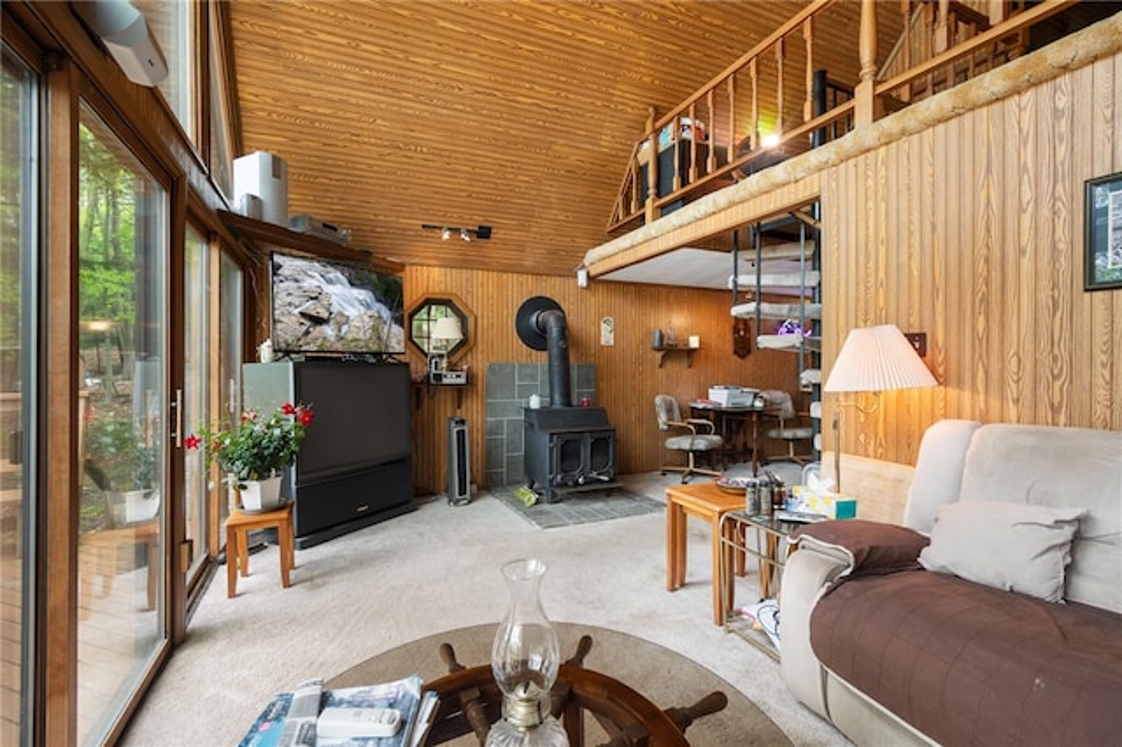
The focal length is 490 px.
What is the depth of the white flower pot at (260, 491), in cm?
264.3
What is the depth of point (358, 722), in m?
0.90
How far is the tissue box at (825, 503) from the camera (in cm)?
209.6
